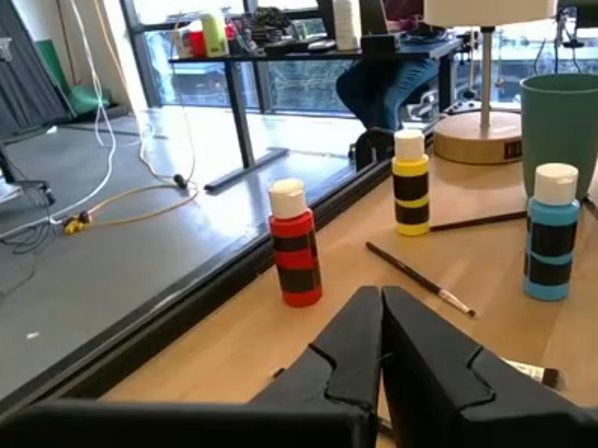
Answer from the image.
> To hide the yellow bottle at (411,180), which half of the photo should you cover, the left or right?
right
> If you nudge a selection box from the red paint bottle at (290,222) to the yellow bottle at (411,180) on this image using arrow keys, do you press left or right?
right
